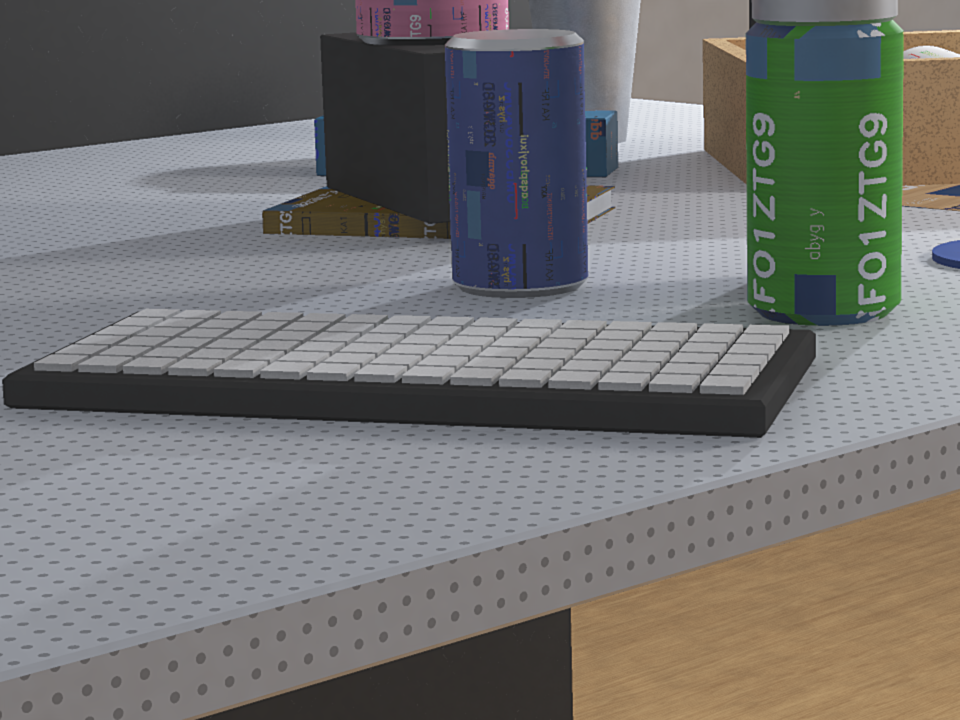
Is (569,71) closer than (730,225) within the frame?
Yes

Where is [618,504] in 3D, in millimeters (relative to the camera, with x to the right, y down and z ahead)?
(45, 47, 795)

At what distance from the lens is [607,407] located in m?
0.886

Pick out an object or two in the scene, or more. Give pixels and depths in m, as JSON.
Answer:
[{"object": "jar", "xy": [824, 160], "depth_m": 1.045}, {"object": "keyboard", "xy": [427, 371], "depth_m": 0.921}]

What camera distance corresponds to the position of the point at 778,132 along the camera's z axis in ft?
3.448

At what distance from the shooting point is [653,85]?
564.3 centimetres

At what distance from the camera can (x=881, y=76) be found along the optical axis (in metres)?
1.044

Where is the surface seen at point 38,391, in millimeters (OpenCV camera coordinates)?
(-172, 12, 948)

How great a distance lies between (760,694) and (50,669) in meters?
2.416

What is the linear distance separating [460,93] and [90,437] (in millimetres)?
311

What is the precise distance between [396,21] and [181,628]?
686 mm

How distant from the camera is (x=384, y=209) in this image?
134.7 cm

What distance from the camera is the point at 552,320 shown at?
1.009 metres

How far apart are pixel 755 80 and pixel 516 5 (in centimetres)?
98.1

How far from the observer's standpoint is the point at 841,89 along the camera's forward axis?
1.038 meters

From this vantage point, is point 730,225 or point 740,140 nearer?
point 730,225

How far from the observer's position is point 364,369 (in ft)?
3.042

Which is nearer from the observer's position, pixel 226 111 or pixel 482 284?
pixel 482 284
